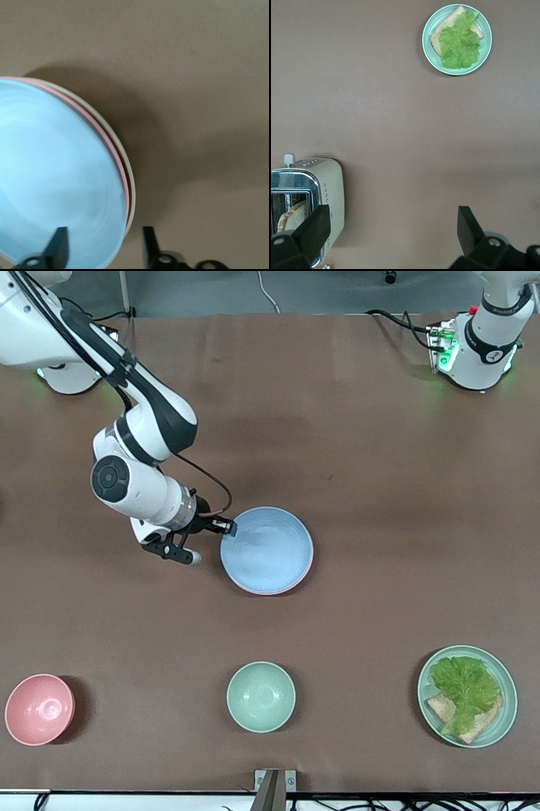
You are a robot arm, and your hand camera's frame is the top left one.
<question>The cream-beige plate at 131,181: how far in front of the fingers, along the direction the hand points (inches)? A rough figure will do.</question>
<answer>approx. 2 in</answer>
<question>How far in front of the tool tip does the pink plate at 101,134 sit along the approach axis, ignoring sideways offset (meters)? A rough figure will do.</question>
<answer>approx. 0.03 m</answer>
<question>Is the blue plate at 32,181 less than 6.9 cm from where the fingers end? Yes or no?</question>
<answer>no</answer>
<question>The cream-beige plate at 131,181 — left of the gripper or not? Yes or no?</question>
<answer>no</answer>
